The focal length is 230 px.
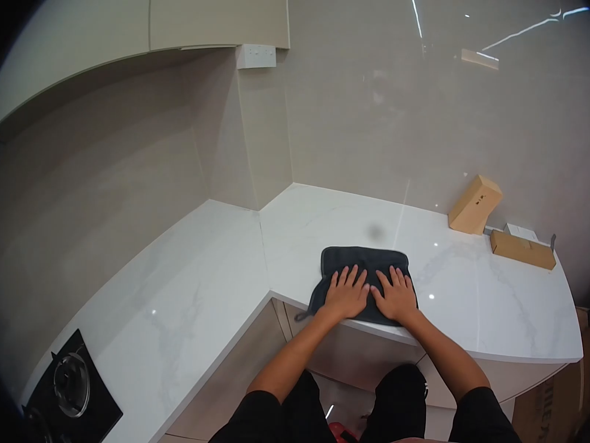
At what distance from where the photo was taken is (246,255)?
0.721 metres

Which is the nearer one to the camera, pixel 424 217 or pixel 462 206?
pixel 462 206

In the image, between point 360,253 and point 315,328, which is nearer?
point 315,328

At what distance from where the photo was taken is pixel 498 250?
0.554 metres

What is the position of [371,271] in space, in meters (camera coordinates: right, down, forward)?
(0.212, 0.141, 0.599)

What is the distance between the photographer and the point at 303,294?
1.871ft

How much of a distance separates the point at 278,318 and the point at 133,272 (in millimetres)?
564

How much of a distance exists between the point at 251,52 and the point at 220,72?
0.134 meters

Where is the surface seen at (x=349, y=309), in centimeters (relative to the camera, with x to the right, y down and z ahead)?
(12.1, 20.0, 48.0)

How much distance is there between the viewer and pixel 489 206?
0.590 meters

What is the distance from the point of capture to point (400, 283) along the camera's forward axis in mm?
547

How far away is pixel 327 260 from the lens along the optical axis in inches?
26.20

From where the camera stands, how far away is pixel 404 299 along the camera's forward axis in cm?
49.2

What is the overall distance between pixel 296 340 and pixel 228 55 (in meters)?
0.845

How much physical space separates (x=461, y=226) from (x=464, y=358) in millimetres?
568

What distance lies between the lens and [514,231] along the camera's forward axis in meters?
0.577

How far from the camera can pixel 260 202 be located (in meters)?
0.919

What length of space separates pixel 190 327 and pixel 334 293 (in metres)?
0.386

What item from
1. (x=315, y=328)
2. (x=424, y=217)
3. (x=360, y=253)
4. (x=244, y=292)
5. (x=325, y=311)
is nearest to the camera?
(x=315, y=328)

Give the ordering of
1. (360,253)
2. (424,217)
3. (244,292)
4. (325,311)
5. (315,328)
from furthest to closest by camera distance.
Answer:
(424,217) → (360,253) → (244,292) → (325,311) → (315,328)

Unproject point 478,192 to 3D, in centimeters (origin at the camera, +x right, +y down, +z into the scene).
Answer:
(63.4, -10.2, 59.7)

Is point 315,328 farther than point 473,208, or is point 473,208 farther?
point 473,208

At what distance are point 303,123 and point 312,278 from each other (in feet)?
2.563
